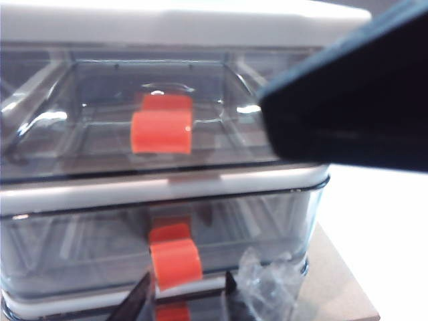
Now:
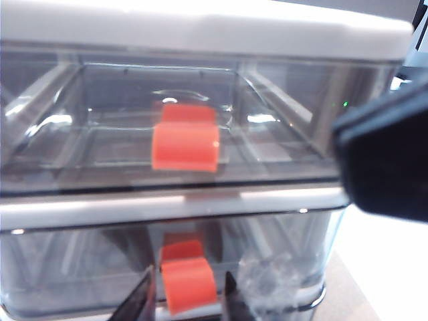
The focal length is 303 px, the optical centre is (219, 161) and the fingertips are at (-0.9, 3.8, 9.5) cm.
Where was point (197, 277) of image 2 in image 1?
[184, 256]
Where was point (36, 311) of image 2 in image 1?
[37, 292]
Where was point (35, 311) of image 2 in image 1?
[36, 292]
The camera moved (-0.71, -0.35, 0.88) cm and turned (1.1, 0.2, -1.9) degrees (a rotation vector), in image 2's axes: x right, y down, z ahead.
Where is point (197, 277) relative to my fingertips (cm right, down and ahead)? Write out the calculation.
Match in image 1: (184, 256)
Lens distortion: small
With the camera's turn undone = (184, 256) rotated by (-1.1, -0.2, 1.9) degrees = (179, 261)
Shift in x = 179 - 197 = -18 px
Pixels from centre = 179 - 219 = -40 px
Depth = (focal length × move right - pixels from centre × move ahead) / shift = (303 × (-0.71) - (-40) × 0.88) / (-18) = (-215.13 - (-35.2)) / (-18) = -179.93 / (-18) = 10.0 cm
Right of the camera = (x - centre x) × depth / focal length = (197 - 219) × 10.0 / 303 = -0.7 cm
Down from the camera = (y - centre y) × depth / focal length = (277 - 161) × 10.0 / 303 = 3.8 cm
Offset = (right, down, depth) - fingertips = (-0.7, 3.8, 10.0) - (-0.9, 3.8, 9.5) = (0.2, 0.0, 0.5) cm
Between the fingers? yes
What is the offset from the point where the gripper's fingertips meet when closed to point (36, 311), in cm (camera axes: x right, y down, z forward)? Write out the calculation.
Match in image 1: (37, 292)
Lens distortion: small
With the camera's turn undone = (37, 292) rotated by (-1.1, -0.2, 1.9) degrees = (30, 293)
Shift in y = 293 - 311 = -18 px
Pixels from centre = 293 - 161 = 132 px
Depth = (focal length × move down - pixels from centre × move ahead) / shift = (303 × (-0.35) - 132 × 0.88) / (-18) = (-106.05 - 116.16) / (-18) = -222.21 / (-18) = 12.3 cm
Right of the camera = (x - centre x) × depth / focal length = (36 - 219) × 12.3 / 303 = -7.4 cm
Down from the camera = (y - centre y) × depth / focal length = (311 - 161) × 12.3 / 303 = 6.1 cm
Offset = (right, down, depth) - fingertips = (-7.4, 6.1, 12.3) - (-0.9, 3.8, 9.5) = (-6.5, 2.3, 2.8) cm
Between the fingers? no
